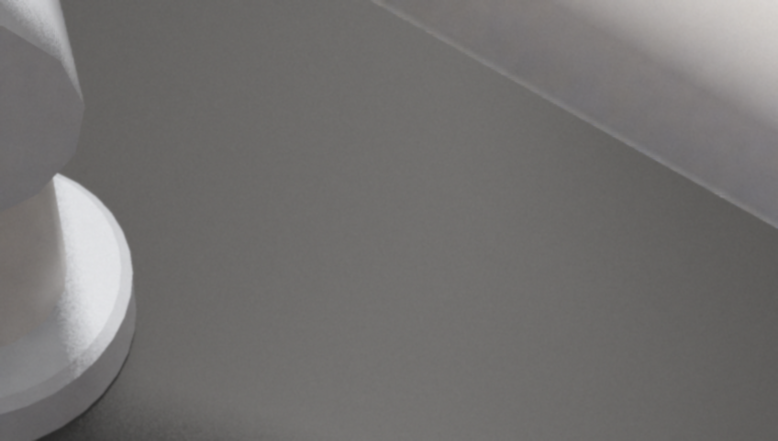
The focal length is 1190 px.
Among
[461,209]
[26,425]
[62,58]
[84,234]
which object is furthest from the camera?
[461,209]

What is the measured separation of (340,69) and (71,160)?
134 mm

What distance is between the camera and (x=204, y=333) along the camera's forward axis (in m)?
0.47

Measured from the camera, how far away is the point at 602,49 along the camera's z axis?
0.578 ft

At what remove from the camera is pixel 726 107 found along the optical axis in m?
0.18

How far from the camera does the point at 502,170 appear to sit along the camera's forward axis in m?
0.54

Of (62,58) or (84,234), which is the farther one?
(84,234)

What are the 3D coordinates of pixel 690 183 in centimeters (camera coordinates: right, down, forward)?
(14.0, -1.7, 55.2)

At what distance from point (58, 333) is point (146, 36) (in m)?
0.19

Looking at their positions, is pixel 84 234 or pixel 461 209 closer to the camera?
pixel 84 234

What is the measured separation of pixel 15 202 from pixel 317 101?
23.3 cm

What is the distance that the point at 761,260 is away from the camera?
531mm

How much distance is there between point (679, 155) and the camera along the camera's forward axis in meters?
0.19

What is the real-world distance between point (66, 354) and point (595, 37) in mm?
298

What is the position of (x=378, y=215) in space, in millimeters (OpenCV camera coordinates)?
(-5, -2, 519)

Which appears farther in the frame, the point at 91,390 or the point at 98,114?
the point at 98,114

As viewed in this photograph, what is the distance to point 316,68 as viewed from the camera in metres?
0.56

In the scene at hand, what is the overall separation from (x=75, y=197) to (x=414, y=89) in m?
0.18

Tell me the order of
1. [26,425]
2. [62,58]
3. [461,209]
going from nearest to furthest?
1. [62,58]
2. [26,425]
3. [461,209]

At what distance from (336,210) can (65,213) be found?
118mm

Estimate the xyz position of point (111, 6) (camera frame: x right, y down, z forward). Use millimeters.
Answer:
(-134, -103, 572)

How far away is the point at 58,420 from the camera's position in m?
0.43

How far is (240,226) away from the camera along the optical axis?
0.51 meters
